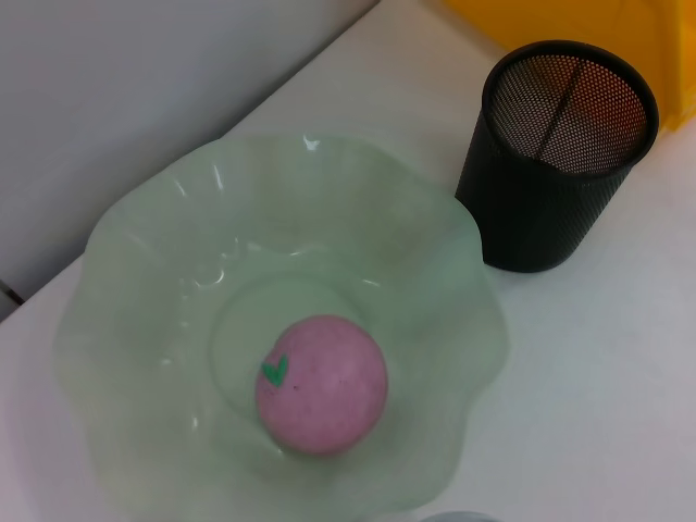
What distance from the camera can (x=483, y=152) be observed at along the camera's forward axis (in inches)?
13.22

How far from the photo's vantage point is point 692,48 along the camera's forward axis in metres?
0.457

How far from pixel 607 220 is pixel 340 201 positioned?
167 mm

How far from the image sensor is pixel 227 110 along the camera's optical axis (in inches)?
17.58

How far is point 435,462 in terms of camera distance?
312 millimetres

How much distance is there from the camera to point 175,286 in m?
0.379

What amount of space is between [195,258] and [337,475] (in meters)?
0.146

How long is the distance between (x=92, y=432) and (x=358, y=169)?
195mm

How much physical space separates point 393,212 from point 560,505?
0.177 meters

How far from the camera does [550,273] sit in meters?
0.398

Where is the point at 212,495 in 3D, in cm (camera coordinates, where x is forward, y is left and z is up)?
(32.5, 6.2, -11.3)

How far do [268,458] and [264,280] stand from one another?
0.104 meters

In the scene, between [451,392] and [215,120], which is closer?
[451,392]

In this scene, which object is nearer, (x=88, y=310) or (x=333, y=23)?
(x=88, y=310)

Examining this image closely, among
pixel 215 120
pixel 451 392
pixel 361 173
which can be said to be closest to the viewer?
pixel 451 392

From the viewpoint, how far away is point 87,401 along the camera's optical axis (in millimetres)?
322

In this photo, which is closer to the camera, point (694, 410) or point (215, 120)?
point (694, 410)

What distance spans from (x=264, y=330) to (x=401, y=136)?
0.161 meters

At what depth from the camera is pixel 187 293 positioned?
0.385m

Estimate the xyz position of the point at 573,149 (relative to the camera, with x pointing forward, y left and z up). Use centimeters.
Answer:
(39.4, -13.8, 6.8)

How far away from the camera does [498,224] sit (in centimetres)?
36.3

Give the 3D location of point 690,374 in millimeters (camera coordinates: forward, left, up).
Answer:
(370, -193, -62)

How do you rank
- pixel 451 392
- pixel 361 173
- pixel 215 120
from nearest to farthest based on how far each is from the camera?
pixel 451 392, pixel 361 173, pixel 215 120
